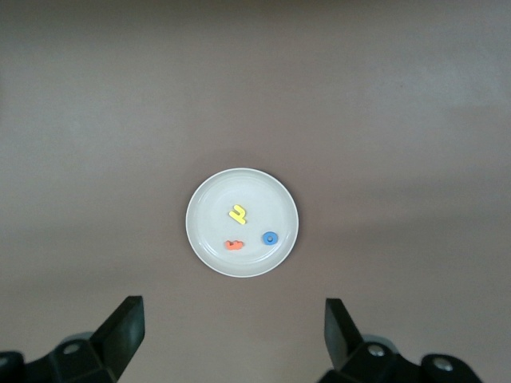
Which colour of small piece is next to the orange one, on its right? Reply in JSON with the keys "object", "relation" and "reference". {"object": "blue piece", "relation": "next to, on the right of", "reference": "orange piece"}
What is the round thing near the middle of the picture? It is a white plate with a few small colourful pieces on it.
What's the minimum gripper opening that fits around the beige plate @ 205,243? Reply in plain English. About 20.0 cm.
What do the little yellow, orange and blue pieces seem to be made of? They look like they are made of plastic or foam.
